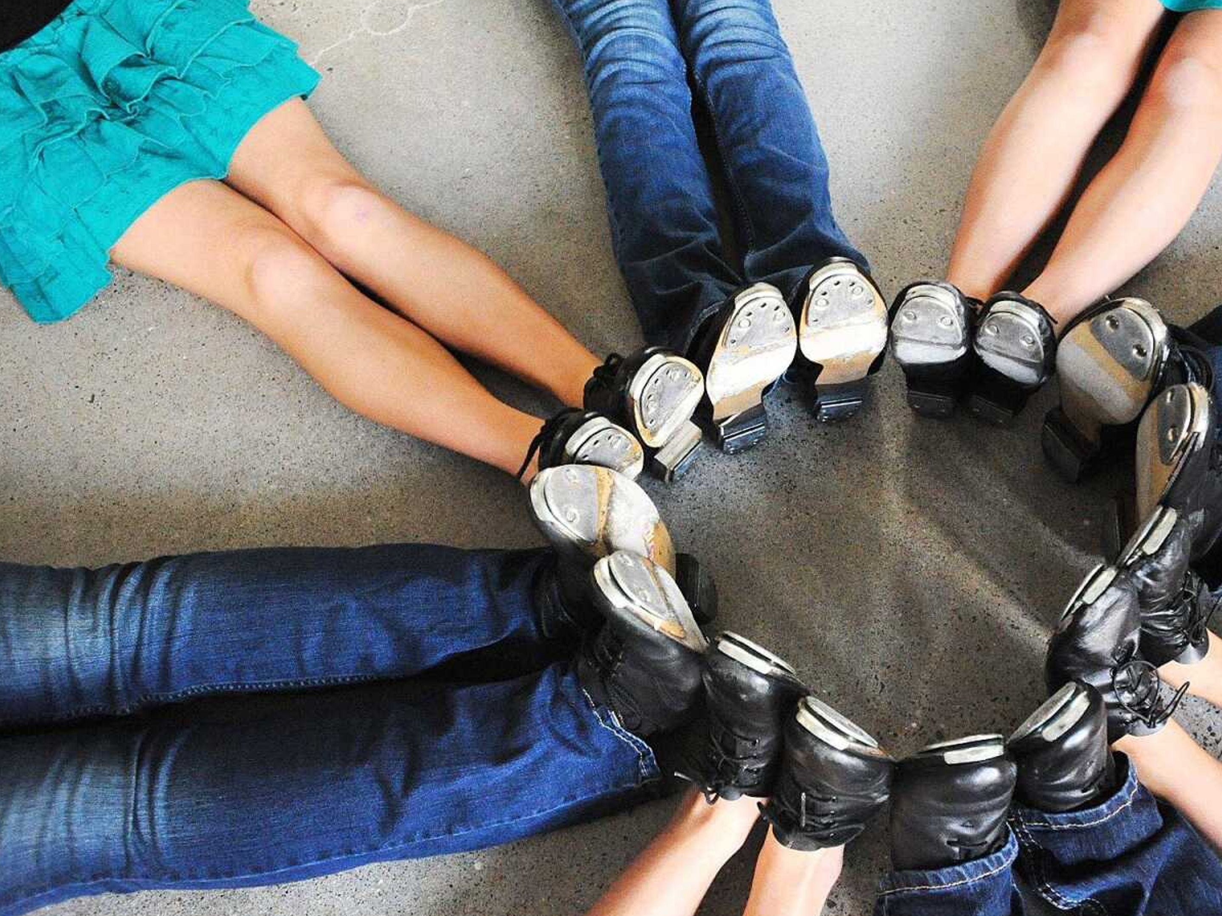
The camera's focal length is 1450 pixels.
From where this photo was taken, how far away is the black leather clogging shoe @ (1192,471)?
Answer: About 158.4 cm.
